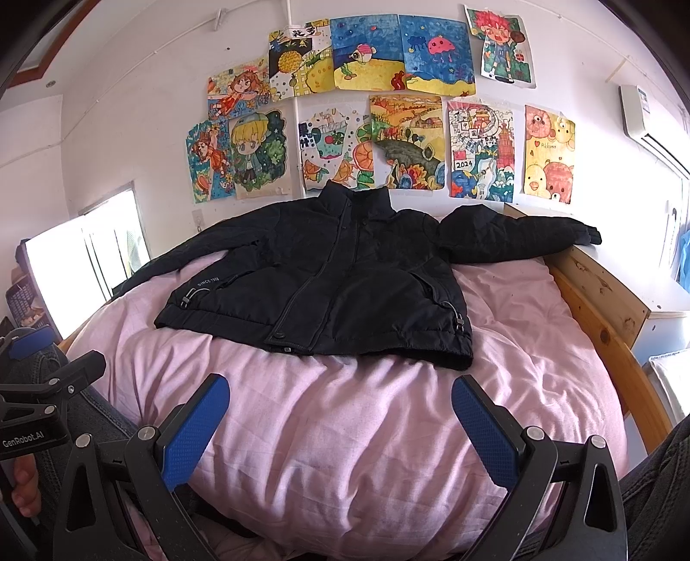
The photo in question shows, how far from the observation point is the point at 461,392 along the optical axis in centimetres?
9.9

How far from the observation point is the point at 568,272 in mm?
438

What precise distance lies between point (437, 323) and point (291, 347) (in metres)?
0.161

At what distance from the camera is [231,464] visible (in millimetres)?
194

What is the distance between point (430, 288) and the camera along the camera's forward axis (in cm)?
35.7

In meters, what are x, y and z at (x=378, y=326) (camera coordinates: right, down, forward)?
(0.043, 0.032, 0.298)

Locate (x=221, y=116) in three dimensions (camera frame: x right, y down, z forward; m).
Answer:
(-0.474, -0.721, 0.800)

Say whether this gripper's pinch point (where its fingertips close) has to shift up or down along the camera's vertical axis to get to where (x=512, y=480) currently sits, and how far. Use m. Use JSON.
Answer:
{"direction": "down", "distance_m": 0.017}

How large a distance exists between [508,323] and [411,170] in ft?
2.226

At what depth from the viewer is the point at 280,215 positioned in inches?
29.55

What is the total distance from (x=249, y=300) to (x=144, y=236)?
4.308ft

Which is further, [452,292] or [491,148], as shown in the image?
[491,148]

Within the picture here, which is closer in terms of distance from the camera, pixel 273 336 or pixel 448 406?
pixel 448 406

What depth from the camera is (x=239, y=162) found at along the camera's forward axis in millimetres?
904

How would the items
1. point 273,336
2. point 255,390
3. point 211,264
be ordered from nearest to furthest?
point 255,390 → point 273,336 → point 211,264

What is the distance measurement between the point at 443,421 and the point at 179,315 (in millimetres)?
354

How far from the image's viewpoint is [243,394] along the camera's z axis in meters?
0.234

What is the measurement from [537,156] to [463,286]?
74.0 cm

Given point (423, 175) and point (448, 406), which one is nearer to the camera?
point (448, 406)

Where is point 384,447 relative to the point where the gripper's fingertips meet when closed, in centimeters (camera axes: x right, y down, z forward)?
(3.5, 8.8, 6.7)

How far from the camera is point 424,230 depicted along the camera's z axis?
671 mm

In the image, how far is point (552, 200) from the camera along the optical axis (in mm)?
759

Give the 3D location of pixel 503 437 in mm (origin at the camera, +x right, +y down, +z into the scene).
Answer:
(51, 44, 64)

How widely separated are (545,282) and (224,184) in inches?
44.61

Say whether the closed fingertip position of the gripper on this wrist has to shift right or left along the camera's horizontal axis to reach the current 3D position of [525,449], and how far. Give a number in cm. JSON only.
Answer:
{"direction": "right", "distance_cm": 5.5}

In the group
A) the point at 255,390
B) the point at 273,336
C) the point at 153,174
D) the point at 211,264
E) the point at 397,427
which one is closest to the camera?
the point at 397,427

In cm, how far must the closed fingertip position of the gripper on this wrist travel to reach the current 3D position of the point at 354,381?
13.0
